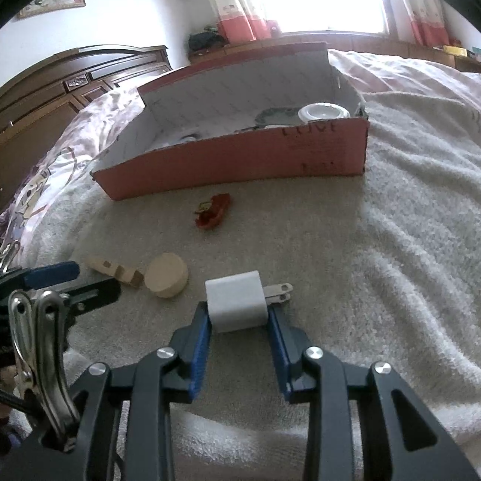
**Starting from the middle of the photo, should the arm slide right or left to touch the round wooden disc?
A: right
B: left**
B: left

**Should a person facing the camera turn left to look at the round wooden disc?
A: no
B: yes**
A: no

